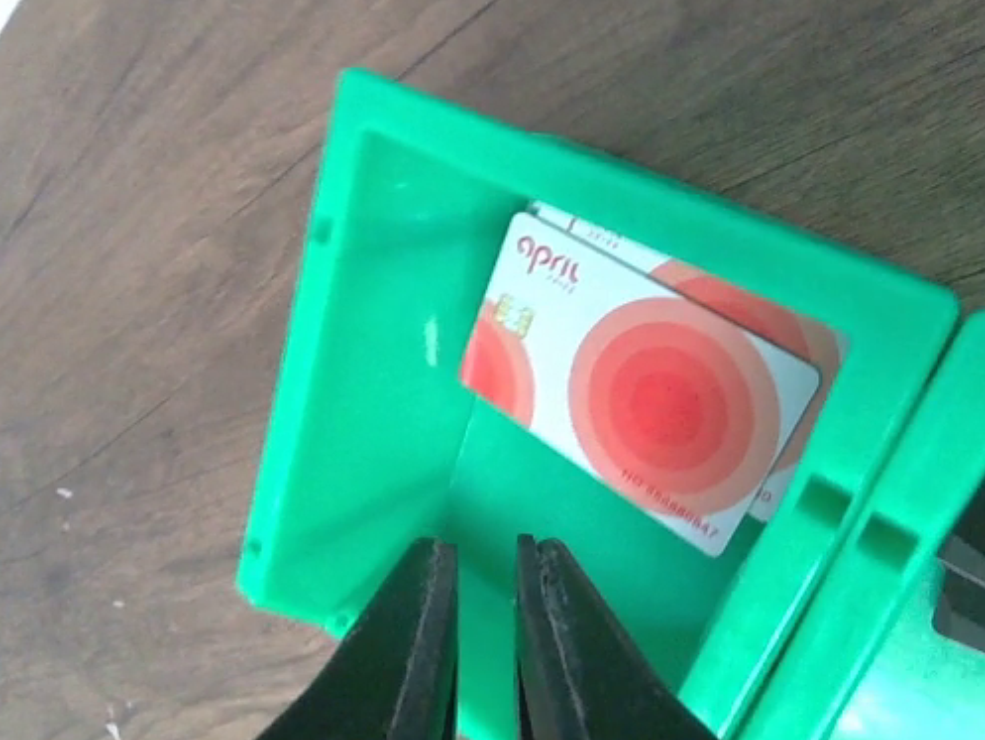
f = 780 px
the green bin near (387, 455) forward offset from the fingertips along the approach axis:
112 mm
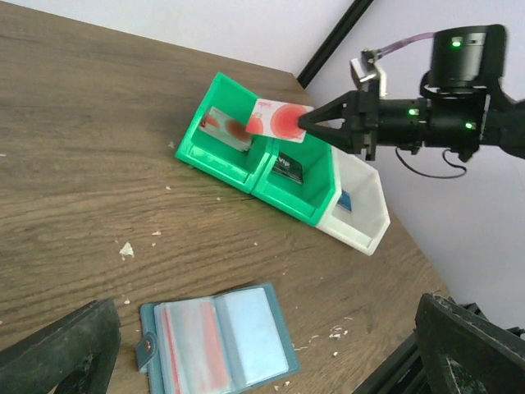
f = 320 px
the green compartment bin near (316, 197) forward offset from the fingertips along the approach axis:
416 mm
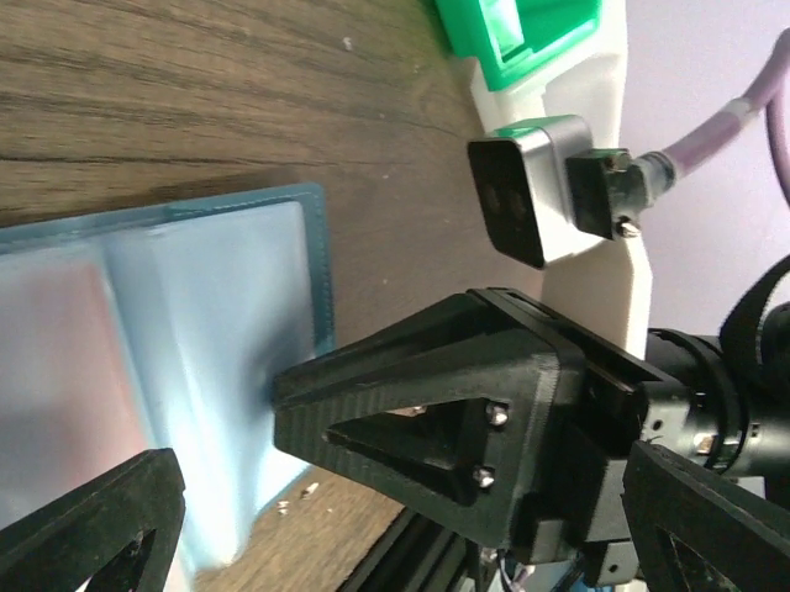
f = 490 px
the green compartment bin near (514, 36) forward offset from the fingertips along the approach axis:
220 mm
